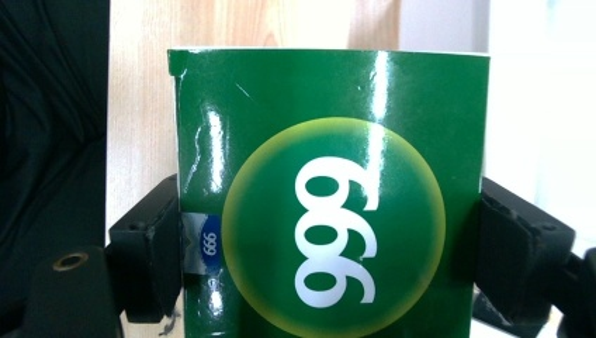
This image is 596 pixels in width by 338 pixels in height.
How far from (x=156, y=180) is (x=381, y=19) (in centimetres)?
23.6

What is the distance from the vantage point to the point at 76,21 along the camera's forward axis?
0.322m

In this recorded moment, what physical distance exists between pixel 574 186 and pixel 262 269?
13.69 inches

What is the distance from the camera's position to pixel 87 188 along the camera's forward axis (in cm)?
35.9

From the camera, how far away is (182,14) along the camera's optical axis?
9.72 inches

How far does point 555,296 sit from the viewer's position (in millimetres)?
66

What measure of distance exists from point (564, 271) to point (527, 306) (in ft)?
0.036

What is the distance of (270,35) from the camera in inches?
10.05

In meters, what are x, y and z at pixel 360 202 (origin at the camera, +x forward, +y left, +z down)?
(0.077, -0.016, 0.008)

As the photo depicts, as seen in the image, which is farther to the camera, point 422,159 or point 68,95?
point 68,95

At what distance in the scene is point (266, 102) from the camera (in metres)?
0.073

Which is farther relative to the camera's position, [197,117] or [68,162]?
[68,162]

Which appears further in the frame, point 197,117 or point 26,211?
point 26,211

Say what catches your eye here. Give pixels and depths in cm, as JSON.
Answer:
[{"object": "green box", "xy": [331, 190], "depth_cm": 7.6}]

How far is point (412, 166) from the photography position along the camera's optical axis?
7.6 centimetres

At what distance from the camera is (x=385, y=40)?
267 mm

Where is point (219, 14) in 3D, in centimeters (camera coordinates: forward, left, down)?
(25.0, 6.4, -12.6)
